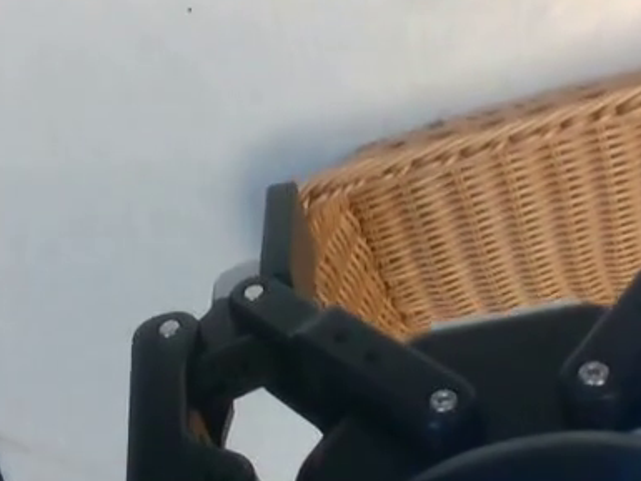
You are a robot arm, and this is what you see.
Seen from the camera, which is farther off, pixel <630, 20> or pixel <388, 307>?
pixel <388, 307>

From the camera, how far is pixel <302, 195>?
about 489 mm

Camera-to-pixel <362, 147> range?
about 550 mm

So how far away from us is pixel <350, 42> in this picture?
about 521 mm

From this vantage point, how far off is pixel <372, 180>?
about 487 mm

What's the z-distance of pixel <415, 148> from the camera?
about 483 mm

